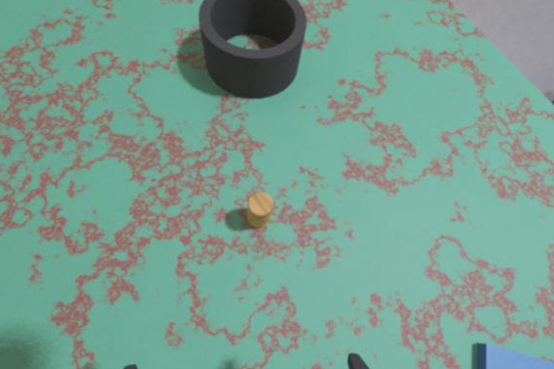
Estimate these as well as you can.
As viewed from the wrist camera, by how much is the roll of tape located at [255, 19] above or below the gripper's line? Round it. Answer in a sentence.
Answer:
In the gripper's frame, the roll of tape located at [255, 19] sits relative to its pointing line, up or down, at 15 centimetres up.
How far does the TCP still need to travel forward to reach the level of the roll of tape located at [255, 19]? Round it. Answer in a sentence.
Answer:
Projected onto the approach axis, the distance from the fingertips to the roll of tape located at [255, 19] comes to 28 centimetres.
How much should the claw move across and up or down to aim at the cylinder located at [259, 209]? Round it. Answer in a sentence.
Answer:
The end effector points straight at the cylinder located at [259, 209] after shifting 1 centimetre right and 2 centimetres up.
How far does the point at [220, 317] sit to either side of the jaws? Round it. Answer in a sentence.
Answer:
Measured sideways from the fingers, the position of the point at [220, 317] is 2 centimetres left.
